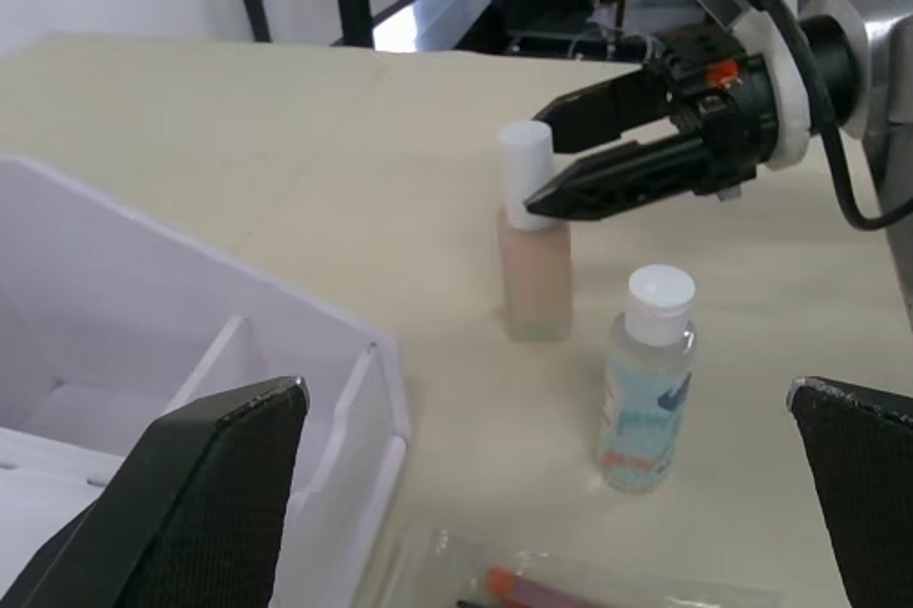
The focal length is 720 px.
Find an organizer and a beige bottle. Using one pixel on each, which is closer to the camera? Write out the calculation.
Organizer: pixel (22, 285), depth ~ 28.8 cm
Beige bottle: pixel (533, 243), depth ~ 33.3 cm
Compare the depths: 28.8 < 33.3
Closer: organizer
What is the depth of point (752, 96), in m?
0.278
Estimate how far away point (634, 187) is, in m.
0.293
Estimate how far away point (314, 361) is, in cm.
28.8
